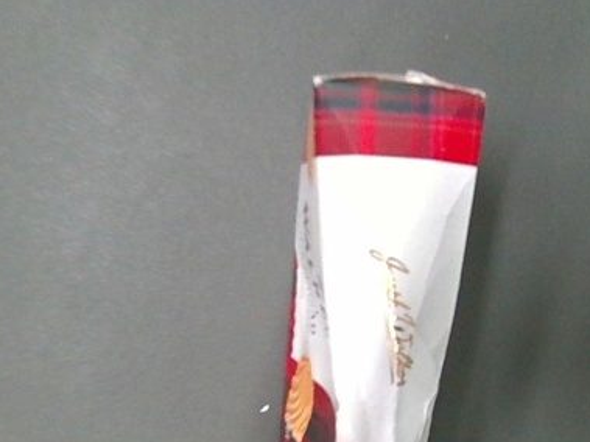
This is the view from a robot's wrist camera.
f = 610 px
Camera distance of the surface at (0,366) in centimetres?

25.2 centimeters

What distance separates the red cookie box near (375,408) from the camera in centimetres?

11.9 centimeters

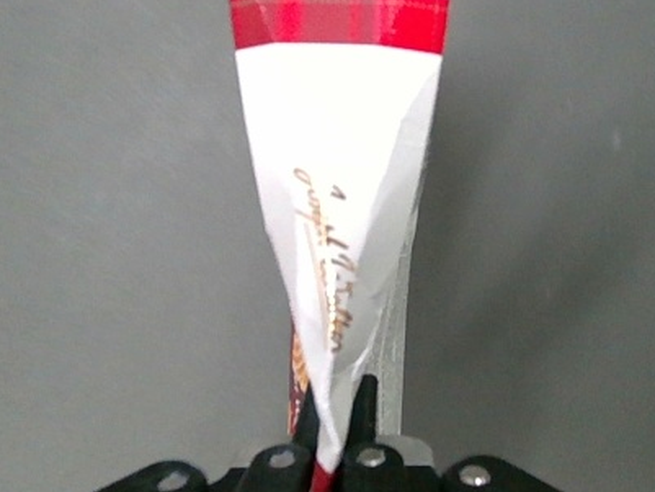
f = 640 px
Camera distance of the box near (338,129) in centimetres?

12.3 centimeters

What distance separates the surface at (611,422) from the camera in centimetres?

31.8 centimeters

